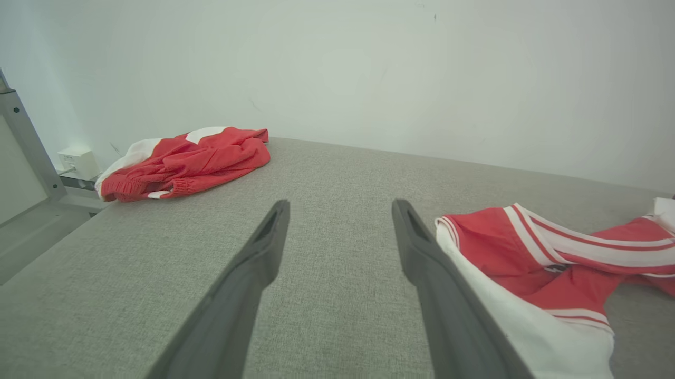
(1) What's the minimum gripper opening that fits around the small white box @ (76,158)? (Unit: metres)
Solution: approx. 0.10 m
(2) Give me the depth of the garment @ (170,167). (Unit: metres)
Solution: approx. 0.29 m
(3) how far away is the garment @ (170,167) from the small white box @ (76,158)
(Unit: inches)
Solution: approx. 29 in
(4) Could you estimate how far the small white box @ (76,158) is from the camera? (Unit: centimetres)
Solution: approx. 71 cm
